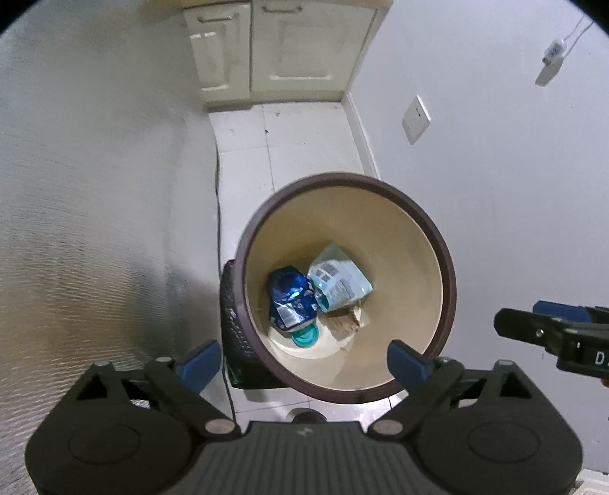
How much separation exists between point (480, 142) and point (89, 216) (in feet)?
1.900

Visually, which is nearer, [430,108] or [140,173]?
[140,173]

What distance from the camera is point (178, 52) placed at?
1.314 feet

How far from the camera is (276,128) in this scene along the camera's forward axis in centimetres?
88.2

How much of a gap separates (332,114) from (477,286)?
31.29 inches

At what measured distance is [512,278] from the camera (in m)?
0.397

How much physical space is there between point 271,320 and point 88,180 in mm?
365

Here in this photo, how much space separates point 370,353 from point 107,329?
0.351 m

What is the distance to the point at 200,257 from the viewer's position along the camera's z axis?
53.5cm

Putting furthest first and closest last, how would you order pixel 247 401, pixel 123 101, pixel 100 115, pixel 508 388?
pixel 247 401, pixel 123 101, pixel 100 115, pixel 508 388

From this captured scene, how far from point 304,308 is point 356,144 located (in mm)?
700

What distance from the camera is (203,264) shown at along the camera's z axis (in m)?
0.551

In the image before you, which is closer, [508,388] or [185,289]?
[508,388]

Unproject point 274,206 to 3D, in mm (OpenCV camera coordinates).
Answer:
(-31, -73, 284)

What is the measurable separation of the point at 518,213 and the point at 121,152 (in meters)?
0.558

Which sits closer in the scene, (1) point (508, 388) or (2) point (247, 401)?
(1) point (508, 388)

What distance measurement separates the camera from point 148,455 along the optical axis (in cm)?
4.5

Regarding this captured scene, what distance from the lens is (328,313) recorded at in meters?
0.512

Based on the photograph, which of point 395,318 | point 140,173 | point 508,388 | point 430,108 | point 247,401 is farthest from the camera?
point 247,401

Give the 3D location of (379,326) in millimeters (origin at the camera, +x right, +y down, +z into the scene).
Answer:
(123, 80, 451)

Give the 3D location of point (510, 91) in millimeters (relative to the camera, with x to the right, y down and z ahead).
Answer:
(332, -301, 289)

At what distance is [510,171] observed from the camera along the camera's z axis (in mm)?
354

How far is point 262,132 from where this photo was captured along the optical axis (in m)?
0.871
